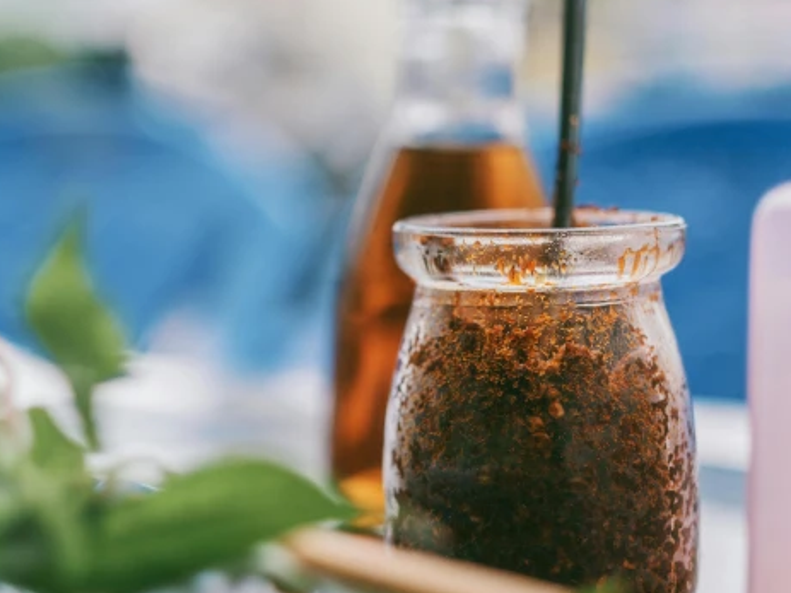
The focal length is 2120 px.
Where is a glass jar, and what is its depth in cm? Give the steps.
Location: (545, 400)
Edges: (498, 212), (590, 585)
Span in pixels = sqrt((590 - 498)^2 + (585 - 212)^2) = 384 px
True span ≈ 8.4 cm
Distance = focal length * true span / span in pixels = 2120 * 8.4 / 384 = 46.4 cm
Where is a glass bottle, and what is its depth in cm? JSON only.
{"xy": [429, 156], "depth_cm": 63.8}
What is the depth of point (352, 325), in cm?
65.3
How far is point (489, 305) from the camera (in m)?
0.473
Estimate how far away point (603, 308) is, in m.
0.474
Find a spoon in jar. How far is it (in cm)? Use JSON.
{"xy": [571, 81], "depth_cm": 51.3}
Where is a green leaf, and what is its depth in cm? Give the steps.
Location: (193, 528)
Edges: (43, 590), (320, 487)
Span in pixels = sqrt((320 - 43)^2 + (590 - 487)^2) = 296 px
True span ≈ 5.5 cm
Distance = focal length * true span / span in pixels = 2120 * 5.5 / 296 = 39.4 cm
